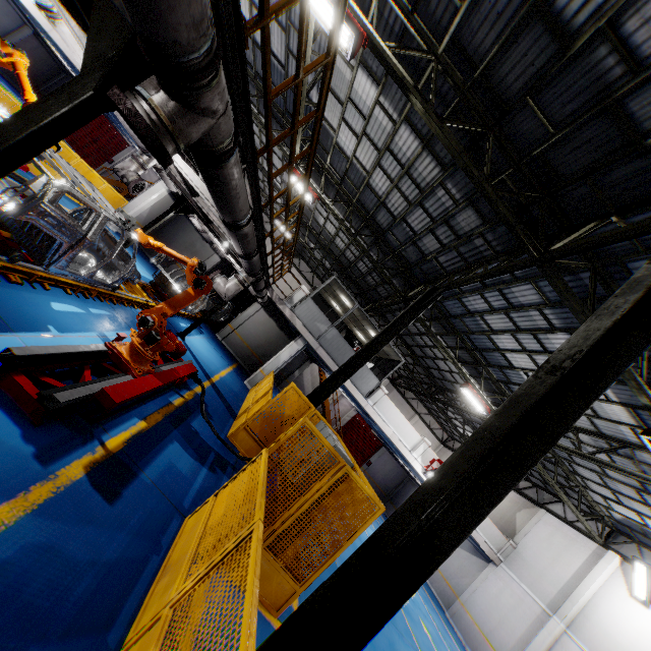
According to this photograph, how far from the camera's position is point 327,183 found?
15.4 m

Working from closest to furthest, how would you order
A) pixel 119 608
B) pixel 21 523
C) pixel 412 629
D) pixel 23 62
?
pixel 21 523
pixel 119 608
pixel 23 62
pixel 412 629

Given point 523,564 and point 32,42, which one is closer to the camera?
point 523,564

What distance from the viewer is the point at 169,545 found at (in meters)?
4.08

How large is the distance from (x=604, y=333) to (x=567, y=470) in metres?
16.3

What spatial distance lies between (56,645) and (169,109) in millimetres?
4071

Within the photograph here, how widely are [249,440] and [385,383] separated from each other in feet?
73.7

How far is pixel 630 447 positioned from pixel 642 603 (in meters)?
8.10

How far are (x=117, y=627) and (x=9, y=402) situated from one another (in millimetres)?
2562

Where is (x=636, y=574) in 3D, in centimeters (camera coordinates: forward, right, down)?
(1323, 1263, 1011)

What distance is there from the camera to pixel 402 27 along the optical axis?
23.6ft

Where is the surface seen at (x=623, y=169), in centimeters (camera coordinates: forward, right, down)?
(573, 523, -275)

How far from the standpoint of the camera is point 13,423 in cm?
345

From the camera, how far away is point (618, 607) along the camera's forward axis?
44.0 feet

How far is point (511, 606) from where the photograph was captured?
52.6ft

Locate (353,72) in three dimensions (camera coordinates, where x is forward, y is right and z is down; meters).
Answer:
(9.16, 0.79, -7.11)

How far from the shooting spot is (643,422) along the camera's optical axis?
9.50 m

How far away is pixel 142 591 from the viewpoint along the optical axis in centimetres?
331

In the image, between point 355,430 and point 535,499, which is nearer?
point 535,499

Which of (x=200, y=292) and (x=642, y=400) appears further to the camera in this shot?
(x=642, y=400)

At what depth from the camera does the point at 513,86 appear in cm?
623

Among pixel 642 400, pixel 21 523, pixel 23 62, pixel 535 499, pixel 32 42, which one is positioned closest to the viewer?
pixel 21 523

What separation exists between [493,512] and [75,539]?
24638mm
